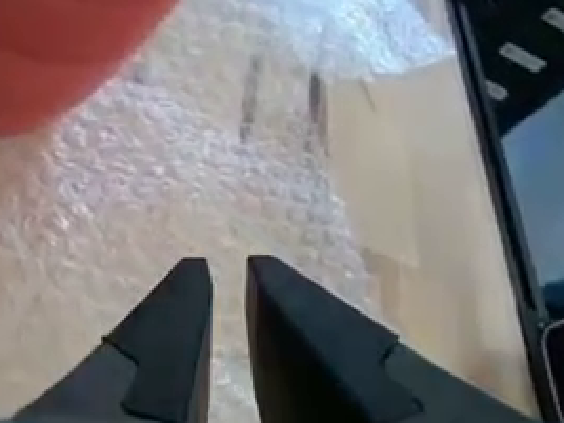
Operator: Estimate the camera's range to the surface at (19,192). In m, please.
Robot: 0.203 m
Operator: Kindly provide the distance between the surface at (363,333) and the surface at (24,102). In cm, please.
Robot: 14.7 cm
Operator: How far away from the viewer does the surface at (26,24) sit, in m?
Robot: 0.161 m
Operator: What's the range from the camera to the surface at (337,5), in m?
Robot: 0.389 m
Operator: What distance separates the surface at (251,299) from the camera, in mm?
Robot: 88 mm
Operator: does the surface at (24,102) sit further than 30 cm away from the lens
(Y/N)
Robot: N
